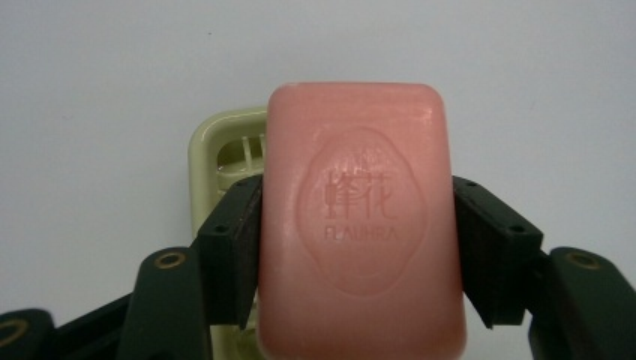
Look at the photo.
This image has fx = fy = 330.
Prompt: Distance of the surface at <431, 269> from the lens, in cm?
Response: 7.8

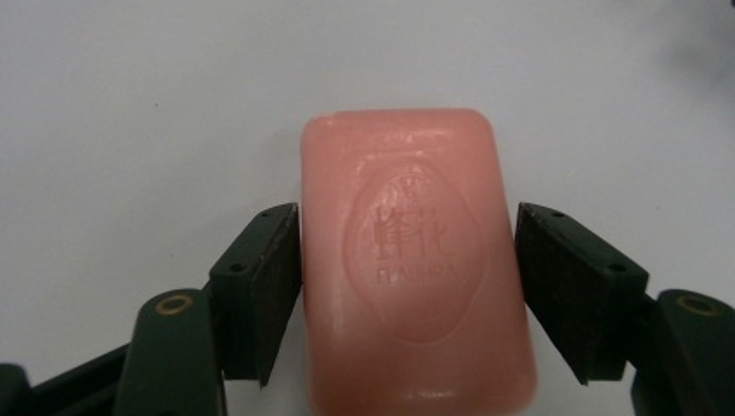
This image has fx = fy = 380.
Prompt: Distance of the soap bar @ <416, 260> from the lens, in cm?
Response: 8.2

